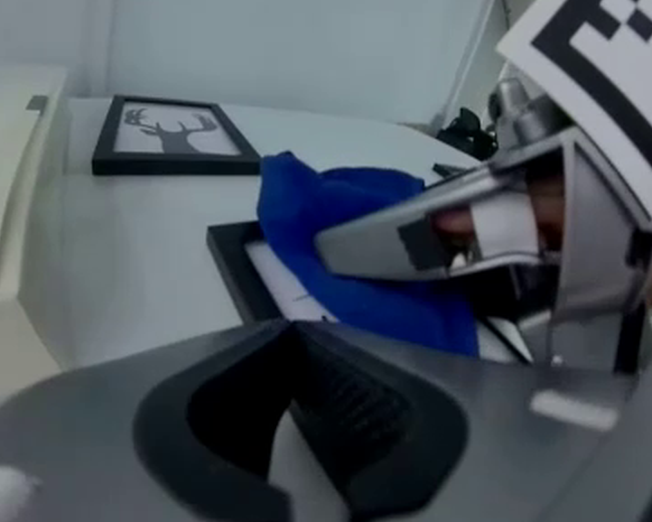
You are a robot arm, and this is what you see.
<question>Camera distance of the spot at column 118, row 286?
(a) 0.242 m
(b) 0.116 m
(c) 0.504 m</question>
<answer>b</answer>
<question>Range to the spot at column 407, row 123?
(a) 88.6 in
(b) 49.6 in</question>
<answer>b</answer>
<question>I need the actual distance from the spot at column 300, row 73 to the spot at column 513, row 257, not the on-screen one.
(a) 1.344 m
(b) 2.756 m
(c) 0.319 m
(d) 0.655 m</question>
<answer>d</answer>
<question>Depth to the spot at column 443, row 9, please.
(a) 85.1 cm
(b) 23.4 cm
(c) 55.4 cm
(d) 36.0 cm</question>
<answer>a</answer>
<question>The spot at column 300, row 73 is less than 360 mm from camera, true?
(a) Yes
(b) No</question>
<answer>b</answer>
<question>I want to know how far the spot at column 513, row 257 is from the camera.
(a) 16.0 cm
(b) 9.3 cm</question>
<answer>b</answer>
